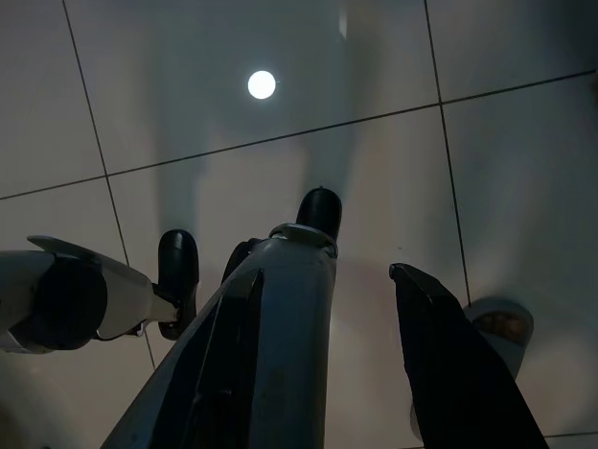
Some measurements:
viewer distance to pixel [226, 94] (centimeters) = 60.9
pixel [37, 335] distance from viewpoint (centimeters) = 31.6
farther from viewpoint pixel [73, 21] vs pixel [33, 313] = pixel [73, 21]
pixel [38, 406]/pixel [273, 153] closer to camera = pixel [273, 153]
pixel [149, 182] z-depth (centimeters) = 65.2
pixel [38, 406] / pixel [273, 153] distance (centimeters) = 71.6
